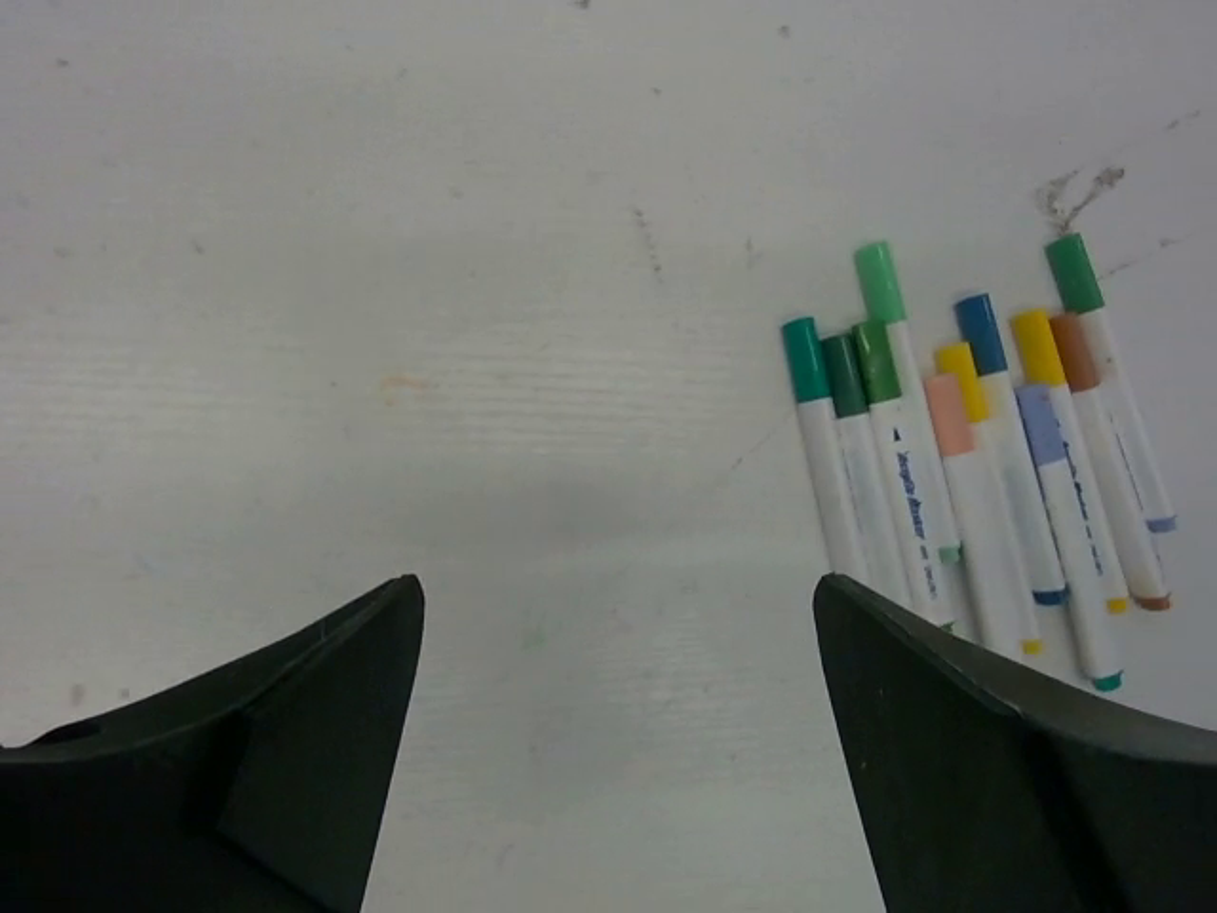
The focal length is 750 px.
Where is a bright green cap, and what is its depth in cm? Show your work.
Pixel: (805, 360)
Endpoints: (796, 318), (813, 400)
Size in the image = sqrt((813 - 796)**2 + (400 - 318)**2) = 84 px
Real size ~ 3.1 cm
Depth = focal length * real size / size in the image = 750 * 3.1 / 84 = 27.7 cm
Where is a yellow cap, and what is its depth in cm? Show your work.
Pixel: (953, 360)
Endpoints: (950, 347), (973, 423)
Size in the image = sqrt((973 - 950)**2 + (423 - 347)**2) = 79 px
Real size ~ 3.0 cm
Depth = focal length * real size / size in the image = 750 * 3.0 / 79 = 28.5 cm
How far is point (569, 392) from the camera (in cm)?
27.1
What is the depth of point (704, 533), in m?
0.278
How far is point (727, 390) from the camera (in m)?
0.278
